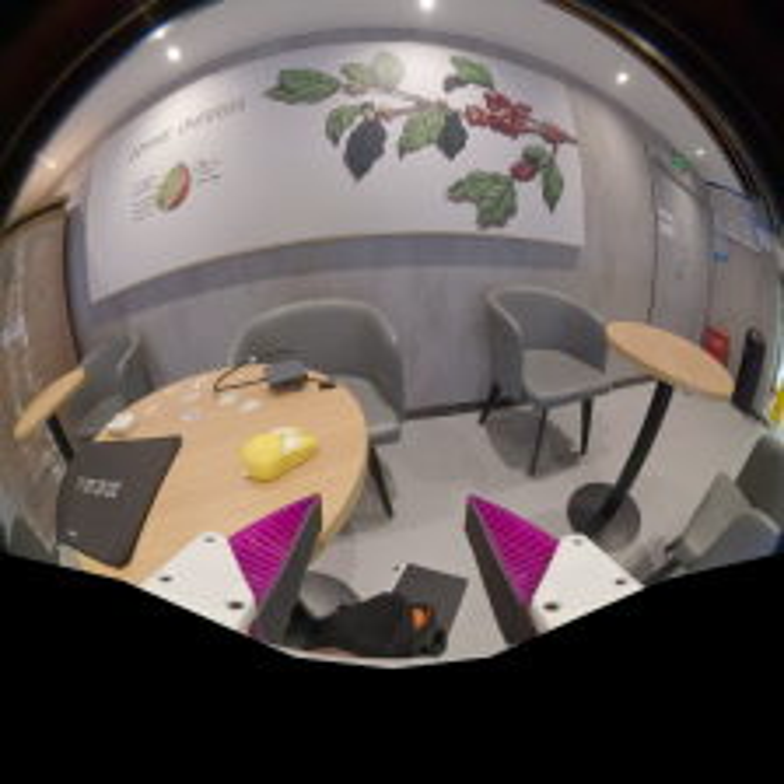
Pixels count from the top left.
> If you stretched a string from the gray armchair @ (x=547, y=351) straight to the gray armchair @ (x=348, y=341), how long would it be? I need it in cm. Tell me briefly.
Best guess: 110.1 cm.
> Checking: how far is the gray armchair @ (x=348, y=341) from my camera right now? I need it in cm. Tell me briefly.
Maybe 127.7 cm.
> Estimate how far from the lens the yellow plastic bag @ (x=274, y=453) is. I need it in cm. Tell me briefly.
Close to 32.3 cm.
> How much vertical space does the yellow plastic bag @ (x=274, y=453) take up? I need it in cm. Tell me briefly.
I'd say 3.5 cm.
